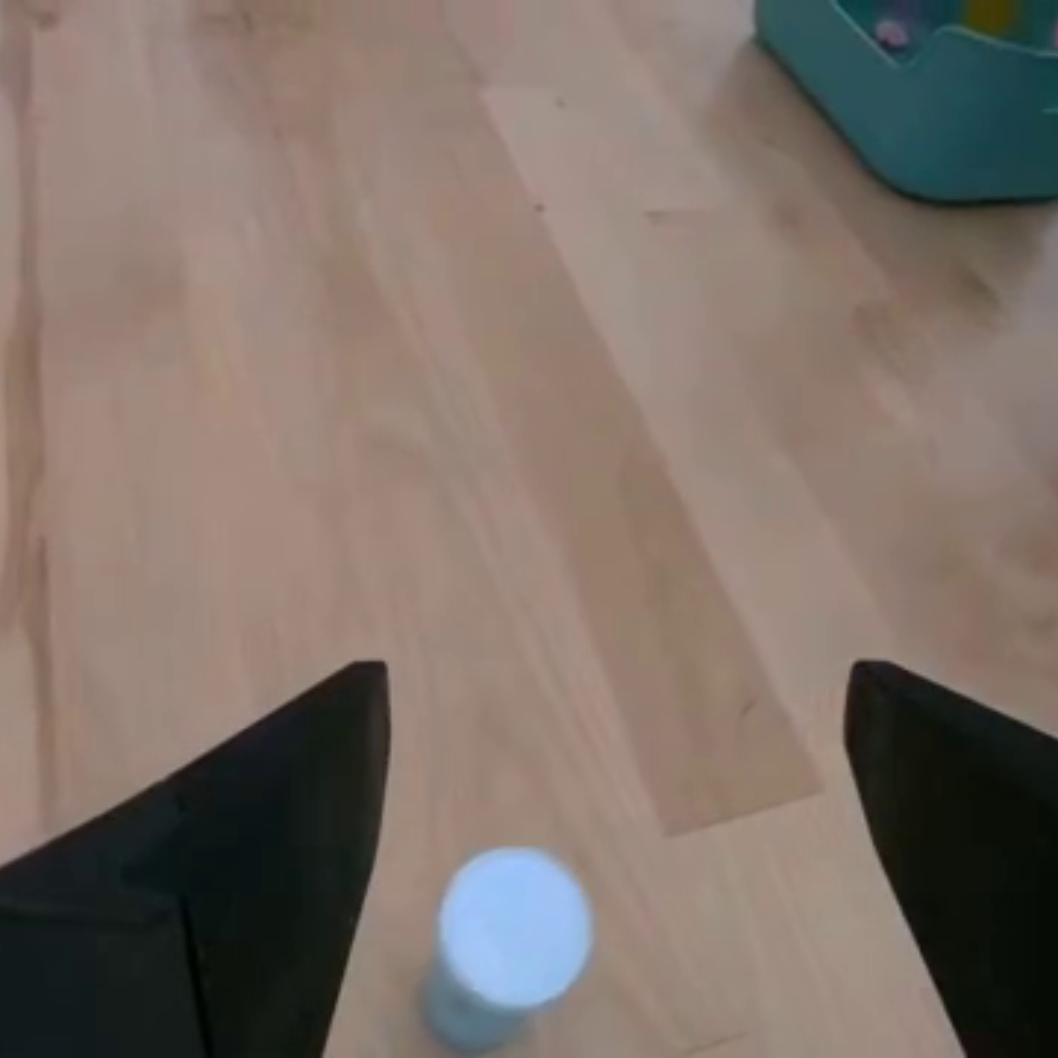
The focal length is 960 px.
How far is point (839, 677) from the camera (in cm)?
27.6
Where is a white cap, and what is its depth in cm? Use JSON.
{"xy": [512, 938], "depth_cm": 15.9}
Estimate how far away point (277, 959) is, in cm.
7.2
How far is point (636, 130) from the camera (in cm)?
43.8
